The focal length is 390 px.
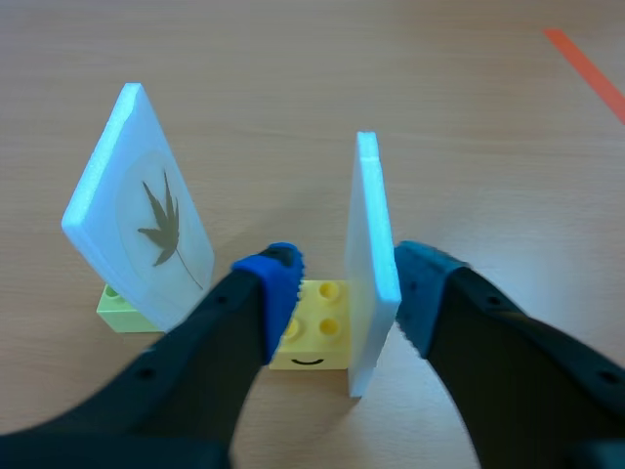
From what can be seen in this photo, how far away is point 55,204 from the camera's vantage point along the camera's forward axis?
215 mm

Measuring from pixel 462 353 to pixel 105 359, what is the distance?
14.5 centimetres

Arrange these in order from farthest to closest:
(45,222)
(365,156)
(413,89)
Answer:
(413,89), (45,222), (365,156)

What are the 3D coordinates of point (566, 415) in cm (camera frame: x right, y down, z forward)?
(4.6, 3.2, 7.0)

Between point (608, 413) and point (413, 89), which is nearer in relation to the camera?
point (608, 413)

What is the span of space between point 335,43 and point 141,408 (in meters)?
0.32

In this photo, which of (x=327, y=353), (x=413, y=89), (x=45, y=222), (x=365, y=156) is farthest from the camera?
(x=413, y=89)

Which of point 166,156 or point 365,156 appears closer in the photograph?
point 365,156

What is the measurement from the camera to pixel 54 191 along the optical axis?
22.1 centimetres

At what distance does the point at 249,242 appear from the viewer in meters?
0.20

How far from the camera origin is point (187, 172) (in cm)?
22.7

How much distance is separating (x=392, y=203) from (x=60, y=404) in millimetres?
179

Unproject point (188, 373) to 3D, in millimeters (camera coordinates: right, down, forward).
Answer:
(-26, 27, 78)

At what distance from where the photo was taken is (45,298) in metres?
0.18

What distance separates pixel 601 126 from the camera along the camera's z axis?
255 mm

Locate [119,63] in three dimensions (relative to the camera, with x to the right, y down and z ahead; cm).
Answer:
(-15.4, -14.0, 29.8)

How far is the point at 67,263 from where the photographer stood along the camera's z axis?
0.19 meters

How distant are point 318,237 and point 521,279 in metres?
0.10

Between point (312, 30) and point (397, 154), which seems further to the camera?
point (312, 30)

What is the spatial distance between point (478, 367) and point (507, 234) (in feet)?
0.41

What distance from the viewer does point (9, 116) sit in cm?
25.7

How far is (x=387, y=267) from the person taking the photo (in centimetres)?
10.0

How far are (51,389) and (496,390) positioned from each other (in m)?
0.17
